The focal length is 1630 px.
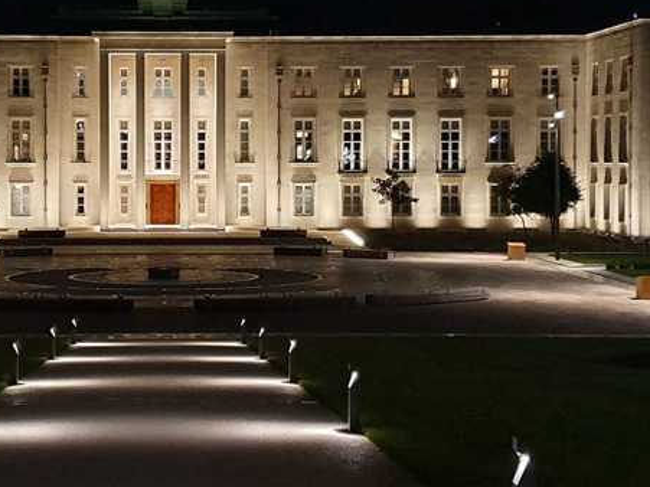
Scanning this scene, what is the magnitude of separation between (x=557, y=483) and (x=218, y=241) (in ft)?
188

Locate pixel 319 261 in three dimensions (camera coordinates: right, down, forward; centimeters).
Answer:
(-24, 70, 6352)

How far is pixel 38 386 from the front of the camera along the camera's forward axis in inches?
998

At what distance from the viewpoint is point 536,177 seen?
7777cm

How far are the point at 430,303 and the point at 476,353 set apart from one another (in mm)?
12762

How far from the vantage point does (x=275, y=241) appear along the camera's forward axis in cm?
7348

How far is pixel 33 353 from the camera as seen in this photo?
31.7 metres

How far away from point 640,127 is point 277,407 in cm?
5907

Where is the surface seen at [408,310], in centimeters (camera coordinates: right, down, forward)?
(215, 174, 4297)

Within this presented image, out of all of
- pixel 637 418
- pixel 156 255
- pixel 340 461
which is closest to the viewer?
pixel 340 461

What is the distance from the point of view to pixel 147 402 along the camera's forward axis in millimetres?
23070

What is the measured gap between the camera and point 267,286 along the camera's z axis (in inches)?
1833

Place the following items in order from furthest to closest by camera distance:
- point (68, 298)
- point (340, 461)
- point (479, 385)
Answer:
point (68, 298) → point (479, 385) → point (340, 461)

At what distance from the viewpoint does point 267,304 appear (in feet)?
140

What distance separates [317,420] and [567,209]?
61.2 m

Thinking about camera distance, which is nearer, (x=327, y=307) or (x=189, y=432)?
(x=189, y=432)

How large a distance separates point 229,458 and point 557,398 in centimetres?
780

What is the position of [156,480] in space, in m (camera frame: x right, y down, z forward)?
(-1.72, 2.42, 16.66)

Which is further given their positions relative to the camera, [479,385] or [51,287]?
[51,287]

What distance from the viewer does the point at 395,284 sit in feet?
161

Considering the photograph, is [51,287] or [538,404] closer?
[538,404]

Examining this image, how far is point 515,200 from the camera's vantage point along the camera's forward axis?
79.2m

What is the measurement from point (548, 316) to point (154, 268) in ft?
42.6
